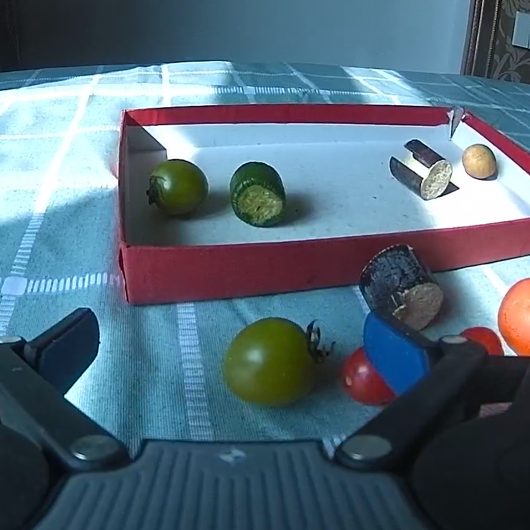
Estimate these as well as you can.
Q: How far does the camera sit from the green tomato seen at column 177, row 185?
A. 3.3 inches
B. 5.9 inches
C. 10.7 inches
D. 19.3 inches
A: C
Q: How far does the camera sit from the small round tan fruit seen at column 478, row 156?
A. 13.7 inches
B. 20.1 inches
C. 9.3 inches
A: A
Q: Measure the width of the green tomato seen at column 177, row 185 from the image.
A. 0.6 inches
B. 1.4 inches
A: B
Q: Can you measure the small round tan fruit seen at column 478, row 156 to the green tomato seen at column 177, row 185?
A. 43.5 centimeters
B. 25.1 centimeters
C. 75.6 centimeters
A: B
